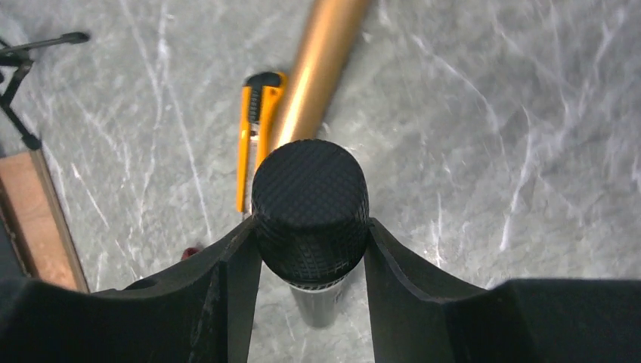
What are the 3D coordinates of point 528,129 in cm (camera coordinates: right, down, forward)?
(12.7, -3.2, 20.5)

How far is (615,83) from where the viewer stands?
18.2 cm

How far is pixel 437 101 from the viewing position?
0.733 ft

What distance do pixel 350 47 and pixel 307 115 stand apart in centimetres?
5.5

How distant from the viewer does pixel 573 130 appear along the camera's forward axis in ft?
0.64

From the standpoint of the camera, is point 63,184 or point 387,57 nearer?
point 387,57

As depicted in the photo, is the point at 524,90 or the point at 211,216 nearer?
the point at 524,90

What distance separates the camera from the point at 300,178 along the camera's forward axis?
10.1 centimetres

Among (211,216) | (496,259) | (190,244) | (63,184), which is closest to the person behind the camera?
(496,259)

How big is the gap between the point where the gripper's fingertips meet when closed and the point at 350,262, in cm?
4.0

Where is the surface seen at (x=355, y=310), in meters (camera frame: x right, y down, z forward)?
(0.026, 0.116, 0.290)

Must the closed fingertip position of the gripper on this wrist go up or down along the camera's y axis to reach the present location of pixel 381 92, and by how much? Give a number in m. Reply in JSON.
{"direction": "up", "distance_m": 0.082}

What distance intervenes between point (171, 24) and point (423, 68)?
0.24 meters

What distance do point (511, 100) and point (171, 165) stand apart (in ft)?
1.04

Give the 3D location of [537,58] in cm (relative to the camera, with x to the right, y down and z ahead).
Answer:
(12.7, -7.3, 19.4)

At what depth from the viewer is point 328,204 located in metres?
0.10

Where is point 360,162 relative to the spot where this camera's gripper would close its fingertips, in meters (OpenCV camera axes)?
(0.033, -0.032, 0.107)

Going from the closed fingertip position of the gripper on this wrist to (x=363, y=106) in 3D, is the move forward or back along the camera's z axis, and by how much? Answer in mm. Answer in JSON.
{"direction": "forward", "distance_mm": 96}

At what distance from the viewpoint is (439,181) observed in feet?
0.77

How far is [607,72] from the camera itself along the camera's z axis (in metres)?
0.18

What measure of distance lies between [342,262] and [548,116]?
0.17 m

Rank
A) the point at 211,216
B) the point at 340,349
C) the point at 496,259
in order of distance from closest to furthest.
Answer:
the point at 496,259
the point at 340,349
the point at 211,216

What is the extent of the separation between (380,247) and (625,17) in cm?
19.4

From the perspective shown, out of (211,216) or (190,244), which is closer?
(211,216)

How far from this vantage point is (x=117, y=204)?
403 millimetres

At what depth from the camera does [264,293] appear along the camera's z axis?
332 mm

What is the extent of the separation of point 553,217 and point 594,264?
3.8 cm
